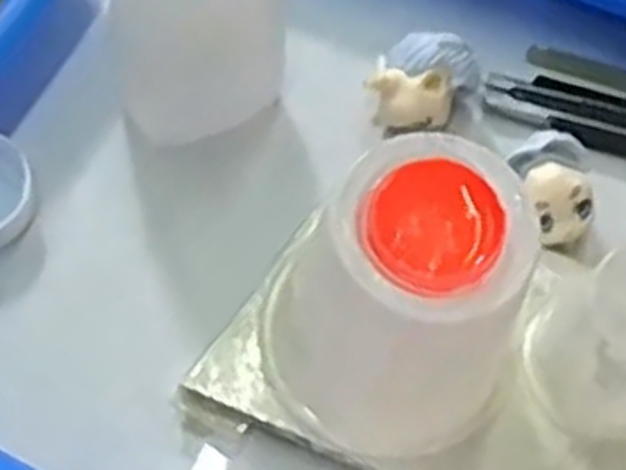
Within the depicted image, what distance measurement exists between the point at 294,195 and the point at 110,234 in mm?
49

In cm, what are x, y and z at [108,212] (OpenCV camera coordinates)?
(-5.3, -0.6, 27.9)

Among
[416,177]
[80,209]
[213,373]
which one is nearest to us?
[416,177]

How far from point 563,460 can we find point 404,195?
83 mm

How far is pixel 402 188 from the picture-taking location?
206 millimetres

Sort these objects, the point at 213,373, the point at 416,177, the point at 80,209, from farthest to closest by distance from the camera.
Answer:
the point at 80,209
the point at 213,373
the point at 416,177

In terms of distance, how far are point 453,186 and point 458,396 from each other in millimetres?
61

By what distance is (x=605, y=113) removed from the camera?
0.971ft

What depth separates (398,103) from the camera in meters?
0.28

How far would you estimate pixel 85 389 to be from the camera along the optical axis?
258 millimetres

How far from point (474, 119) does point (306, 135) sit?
0.05 metres

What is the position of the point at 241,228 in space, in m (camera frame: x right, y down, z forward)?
(-0.019, -0.002, 0.283)

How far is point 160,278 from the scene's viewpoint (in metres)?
0.27

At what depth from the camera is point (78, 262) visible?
0.896 feet

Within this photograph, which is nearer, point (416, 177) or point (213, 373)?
point (416, 177)

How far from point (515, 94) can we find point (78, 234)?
122 mm

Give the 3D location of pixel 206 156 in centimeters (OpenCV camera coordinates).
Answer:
(-2.8, -2.1, 28.8)

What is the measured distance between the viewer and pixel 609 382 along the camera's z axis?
25.8 cm

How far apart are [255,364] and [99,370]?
39mm

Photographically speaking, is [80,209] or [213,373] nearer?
[213,373]

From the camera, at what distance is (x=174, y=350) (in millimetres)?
266

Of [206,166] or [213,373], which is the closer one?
[213,373]

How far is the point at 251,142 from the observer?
29.2 cm
